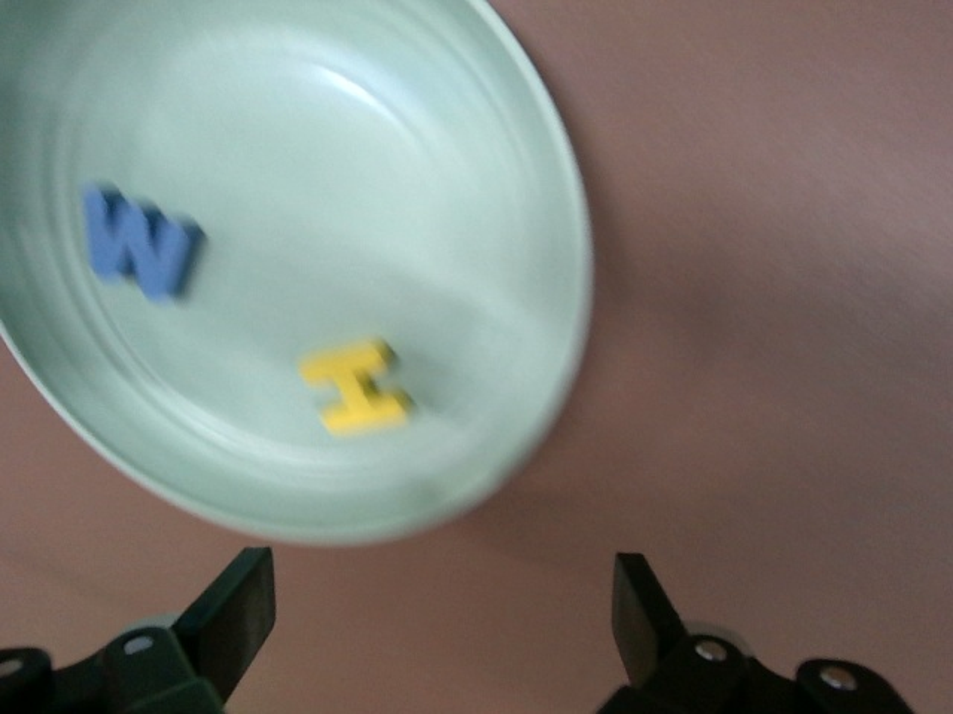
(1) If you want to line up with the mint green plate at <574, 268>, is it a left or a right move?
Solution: Right, as far as I can tell.
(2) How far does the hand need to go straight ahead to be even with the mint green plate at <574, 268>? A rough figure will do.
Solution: 2 centimetres from the fingertips.
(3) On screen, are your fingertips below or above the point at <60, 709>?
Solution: The fingertips appear above the point at <60, 709> in the picture.
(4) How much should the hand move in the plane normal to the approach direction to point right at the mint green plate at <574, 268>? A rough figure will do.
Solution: Move the gripper 4 centimetres to the right and 9 centimetres up.
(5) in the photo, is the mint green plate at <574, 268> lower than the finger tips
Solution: No.
